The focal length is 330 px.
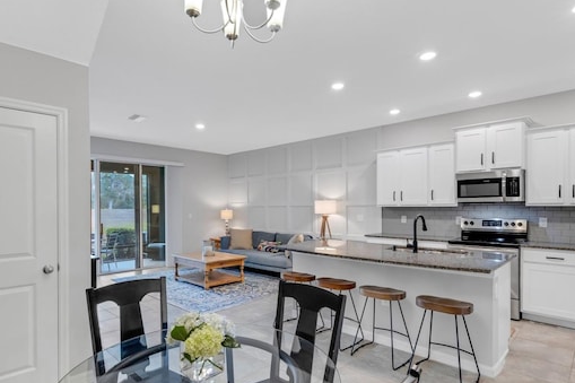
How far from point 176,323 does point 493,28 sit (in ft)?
10.4

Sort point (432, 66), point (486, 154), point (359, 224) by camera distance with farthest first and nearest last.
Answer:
point (359, 224) > point (486, 154) > point (432, 66)

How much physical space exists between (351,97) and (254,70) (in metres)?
1.54

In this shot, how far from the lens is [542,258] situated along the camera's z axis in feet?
13.1

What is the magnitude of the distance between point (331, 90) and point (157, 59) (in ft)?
6.73

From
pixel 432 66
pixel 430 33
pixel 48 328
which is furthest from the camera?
pixel 432 66

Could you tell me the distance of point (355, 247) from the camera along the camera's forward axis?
3.72 metres

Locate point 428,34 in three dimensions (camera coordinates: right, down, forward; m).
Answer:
(1.15, -1.29, 2.86)

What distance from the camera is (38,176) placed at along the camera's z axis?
2.23m

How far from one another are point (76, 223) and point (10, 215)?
0.40 metres

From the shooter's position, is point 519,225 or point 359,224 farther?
point 359,224

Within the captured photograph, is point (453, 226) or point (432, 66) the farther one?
point (453, 226)

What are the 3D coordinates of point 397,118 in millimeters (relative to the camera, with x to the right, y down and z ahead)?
(1727, -1167, 5482)

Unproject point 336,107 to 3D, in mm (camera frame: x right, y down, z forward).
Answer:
(678, -1195, 4858)

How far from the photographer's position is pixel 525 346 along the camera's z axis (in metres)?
3.38

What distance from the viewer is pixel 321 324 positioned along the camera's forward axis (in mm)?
3780

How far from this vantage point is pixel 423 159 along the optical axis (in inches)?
203

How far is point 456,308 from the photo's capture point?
2.57m

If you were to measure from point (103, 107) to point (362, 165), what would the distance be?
4367 mm

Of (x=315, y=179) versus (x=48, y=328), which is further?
(x=315, y=179)

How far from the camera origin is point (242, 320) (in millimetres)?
3906

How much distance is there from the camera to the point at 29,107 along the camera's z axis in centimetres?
220

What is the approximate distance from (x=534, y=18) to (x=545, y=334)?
3118mm
